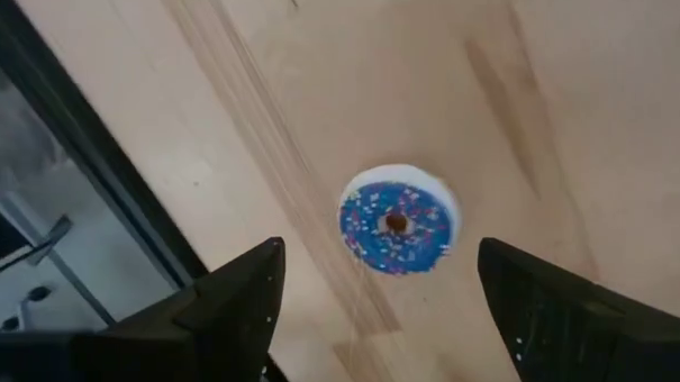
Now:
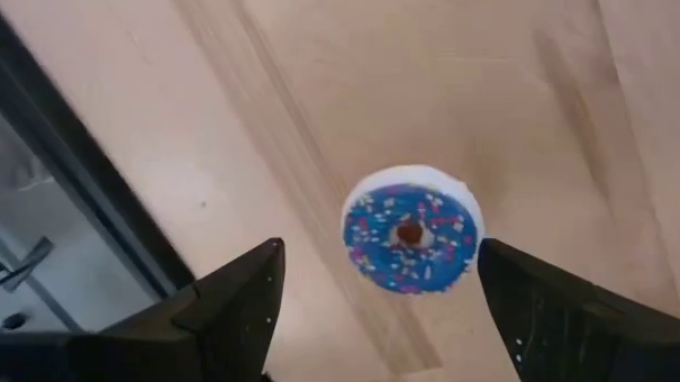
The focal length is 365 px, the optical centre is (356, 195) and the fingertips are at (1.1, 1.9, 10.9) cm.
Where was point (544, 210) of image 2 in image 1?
[484, 195]
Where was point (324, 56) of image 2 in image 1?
[296, 63]
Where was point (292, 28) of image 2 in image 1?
[268, 38]
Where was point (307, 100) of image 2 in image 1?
[283, 100]
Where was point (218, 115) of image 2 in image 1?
[210, 112]
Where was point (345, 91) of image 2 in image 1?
[315, 93]
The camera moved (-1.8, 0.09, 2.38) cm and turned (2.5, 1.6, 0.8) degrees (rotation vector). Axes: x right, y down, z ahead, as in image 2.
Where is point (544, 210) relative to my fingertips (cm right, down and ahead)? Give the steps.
Same point in image 1: (484, 195)
Lens distortion: small
Corrected for the turn = (484, 195) rotated by (-2.5, -1.6, -0.8) degrees = (473, 209)
Parallax in x = 473 - 544 = -71 px
Pixels from centre = 473 - 356 = 117 px
Depth = (focal length × move right - pixels from centre × move ahead) / parallax = (365 × (-1.8) - 117 × 2.38) / (-71) = (-657 - 278.46) / (-71) = -935.46 / (-71) = 13.2 cm
Right of the camera = (x - centre x) × depth / focal length = (544 - 356) × 13.2 / 365 = 6.8 cm
Down from the camera = (y - centre y) × depth / focal length = (210 - 195) × 13.2 / 365 = 0.5 cm
Offset = (right, down, depth) - fingertips = (6.8, 0.5, 13.2) - (1.1, 1.9, 10.9) = (5.7, -1.4, 2.3) cm
If I closed now, would that point be between the fingertips? no
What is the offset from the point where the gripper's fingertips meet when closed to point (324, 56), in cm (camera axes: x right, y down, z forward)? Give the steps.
Same point in image 1: (296, 63)
Lens distortion: small
Corrected for the turn = (296, 63) rotated by (-2.5, -1.6, -0.8) degrees = (285, 81)
Parallax in x = 285 - 324 = -39 px
Pixels from centre = 285 - 356 = -71 px
Depth = (focal length × move right - pixels from centre × move ahead) / parallax = (365 × (-1.8) - (-71) × 2.38) / (-39) = (-657 - (-168.98)) / (-39) = -488.02 / (-39) = 12.5 cm
Right of the camera = (x - centre x) × depth / focal length = (324 - 356) × 12.5 / 365 = -1.1 cm
Down from the camera = (y - centre y) × depth / focal length = (56 - 195) × 12.5 / 365 = -4.8 cm
Offset = (right, down, depth) - fingertips = (-1.1, -4.8, 12.5) - (1.1, 1.9, 10.9) = (-2.2, -6.7, 1.6) cm
If I closed now, would that point be between the fingertips? no
